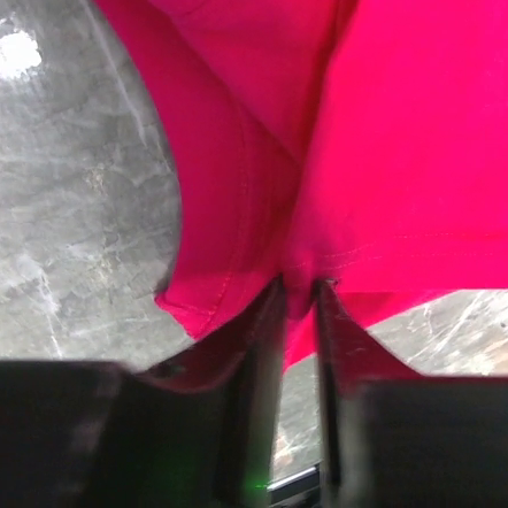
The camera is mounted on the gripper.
Q1. If I'm looking through this camera, how far away is the red cloth at 413,129?
A. 7.8 inches
B. 5.0 inches
C. 3.2 inches
D. 2.1 inches
A1. B. 5.0 inches

Q2. Is the red cloth at 413,129 left or right of the gripper, and by how much?
A. left 1.3 inches
B. right 1.3 inches
A2. B. right 1.3 inches

